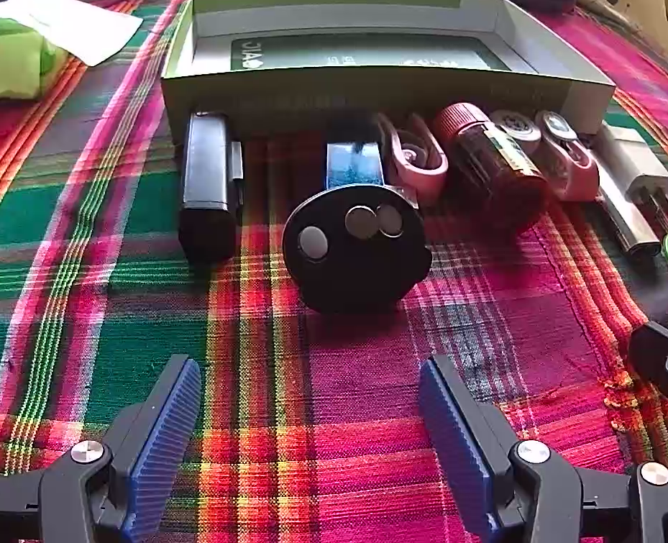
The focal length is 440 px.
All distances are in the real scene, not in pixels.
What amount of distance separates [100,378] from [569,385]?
0.148m

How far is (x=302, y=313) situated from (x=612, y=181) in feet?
0.542

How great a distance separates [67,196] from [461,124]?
6.89 inches

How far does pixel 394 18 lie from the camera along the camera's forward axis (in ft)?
0.967

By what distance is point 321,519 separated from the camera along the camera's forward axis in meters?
0.100

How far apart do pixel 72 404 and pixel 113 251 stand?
63 mm

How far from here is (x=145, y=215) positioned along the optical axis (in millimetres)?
166

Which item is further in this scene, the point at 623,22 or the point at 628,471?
the point at 623,22

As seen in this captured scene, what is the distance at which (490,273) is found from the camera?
155 millimetres

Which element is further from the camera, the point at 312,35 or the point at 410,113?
the point at 312,35

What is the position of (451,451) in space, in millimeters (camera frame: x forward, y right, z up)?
(90, 26, -40)

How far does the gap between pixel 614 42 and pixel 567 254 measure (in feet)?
1.303

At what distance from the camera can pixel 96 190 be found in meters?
0.176

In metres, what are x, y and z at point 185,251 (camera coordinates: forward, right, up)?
(0.147, -0.052, 0.007)

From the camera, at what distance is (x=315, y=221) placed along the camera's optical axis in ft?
0.449

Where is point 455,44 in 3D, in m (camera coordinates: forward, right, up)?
(0.288, 0.092, 0.166)

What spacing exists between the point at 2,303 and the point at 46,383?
4.5cm

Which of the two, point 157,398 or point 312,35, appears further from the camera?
point 312,35

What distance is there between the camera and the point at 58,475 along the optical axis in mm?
62

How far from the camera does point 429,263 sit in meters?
0.143

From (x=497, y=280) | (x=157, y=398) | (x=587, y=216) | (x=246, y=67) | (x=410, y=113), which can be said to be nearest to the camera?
(x=157, y=398)

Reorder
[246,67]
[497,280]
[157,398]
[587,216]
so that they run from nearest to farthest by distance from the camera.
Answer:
[157,398] → [497,280] → [587,216] → [246,67]

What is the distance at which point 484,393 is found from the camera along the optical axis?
0.125m
